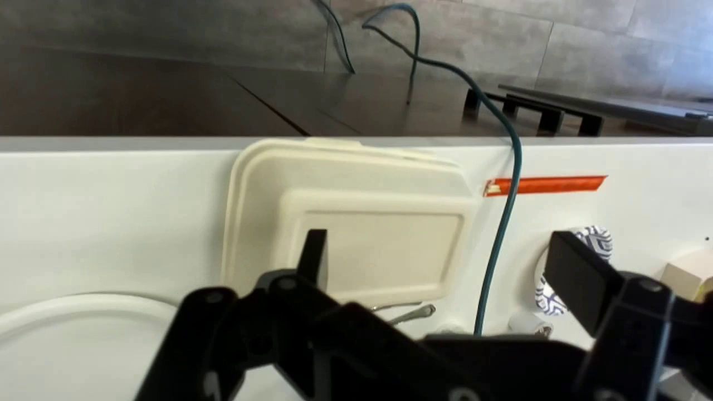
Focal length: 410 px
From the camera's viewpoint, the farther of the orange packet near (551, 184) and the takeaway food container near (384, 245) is the orange packet.
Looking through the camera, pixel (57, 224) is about 29.0 cm away.
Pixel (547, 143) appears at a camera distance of 49.7 cm.
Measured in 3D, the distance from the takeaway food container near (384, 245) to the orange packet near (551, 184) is 29.3 cm.
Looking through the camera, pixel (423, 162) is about 37.5 cm away.
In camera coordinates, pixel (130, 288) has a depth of 33.1 cm.
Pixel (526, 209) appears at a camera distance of 52.2 cm.
